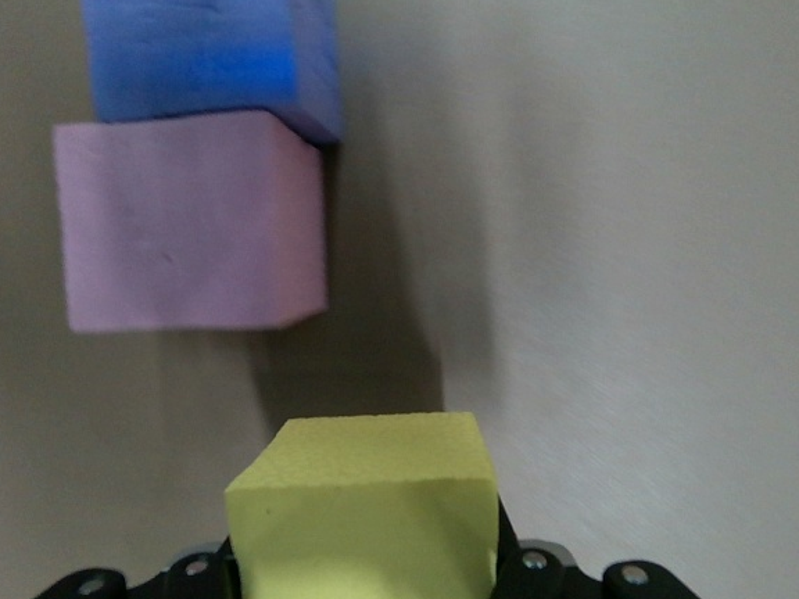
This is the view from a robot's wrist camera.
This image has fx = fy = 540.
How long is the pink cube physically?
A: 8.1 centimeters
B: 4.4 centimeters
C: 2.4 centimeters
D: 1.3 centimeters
A
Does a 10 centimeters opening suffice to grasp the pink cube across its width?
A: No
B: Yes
B
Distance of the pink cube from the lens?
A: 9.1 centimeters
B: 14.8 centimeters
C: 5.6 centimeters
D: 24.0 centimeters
B
